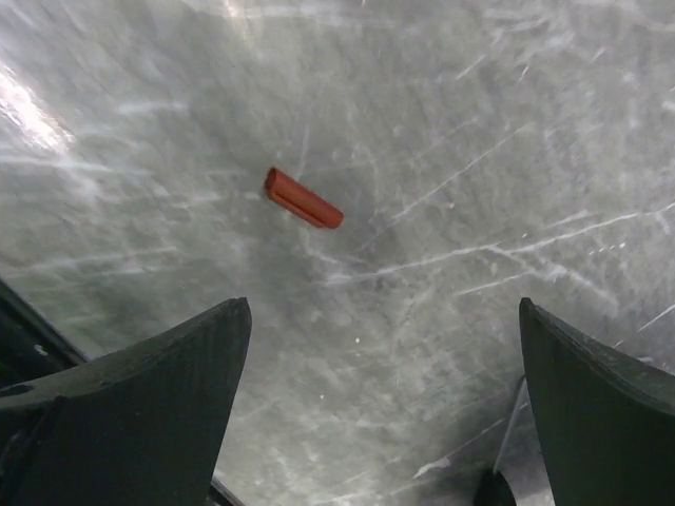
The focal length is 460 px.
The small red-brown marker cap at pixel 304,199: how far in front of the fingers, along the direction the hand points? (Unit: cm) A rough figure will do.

approximately 8 centimeters

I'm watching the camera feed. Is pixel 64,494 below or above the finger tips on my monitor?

below

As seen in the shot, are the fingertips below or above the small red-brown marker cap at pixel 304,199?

below

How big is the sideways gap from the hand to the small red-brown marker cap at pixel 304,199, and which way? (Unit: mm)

left 42 millimeters

